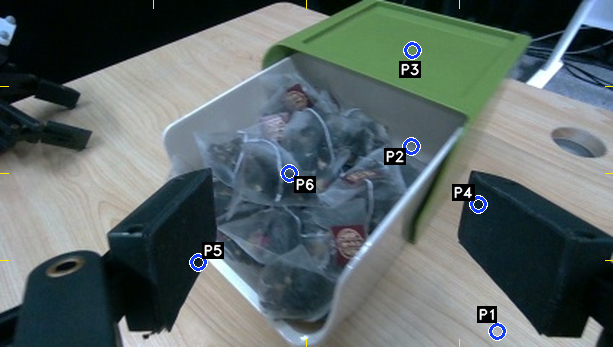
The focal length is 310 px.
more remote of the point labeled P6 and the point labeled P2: The point labeled P2.
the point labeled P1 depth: 209 mm.
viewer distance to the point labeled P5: 85 mm.
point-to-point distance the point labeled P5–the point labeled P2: 184 mm.
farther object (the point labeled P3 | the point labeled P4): The point labeled P3.
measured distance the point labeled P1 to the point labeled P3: 202 mm.
